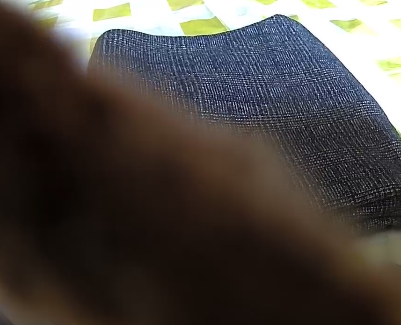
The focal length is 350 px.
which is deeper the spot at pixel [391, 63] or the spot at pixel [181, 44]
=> the spot at pixel [391, 63]
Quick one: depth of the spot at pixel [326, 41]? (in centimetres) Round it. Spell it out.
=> thirty-nine centimetres
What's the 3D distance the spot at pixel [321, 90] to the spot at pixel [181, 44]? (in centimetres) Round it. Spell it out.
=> twelve centimetres
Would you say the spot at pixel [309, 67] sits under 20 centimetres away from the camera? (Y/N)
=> N
